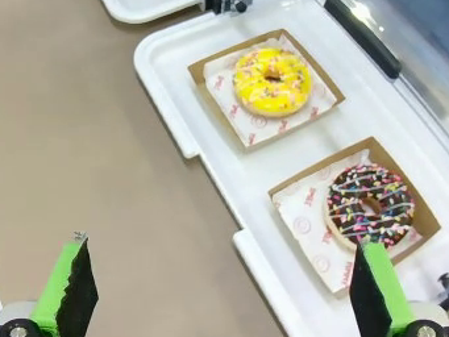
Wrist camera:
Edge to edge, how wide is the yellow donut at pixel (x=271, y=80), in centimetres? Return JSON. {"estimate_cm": 9}
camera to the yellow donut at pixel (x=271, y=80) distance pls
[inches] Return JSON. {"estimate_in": 22}
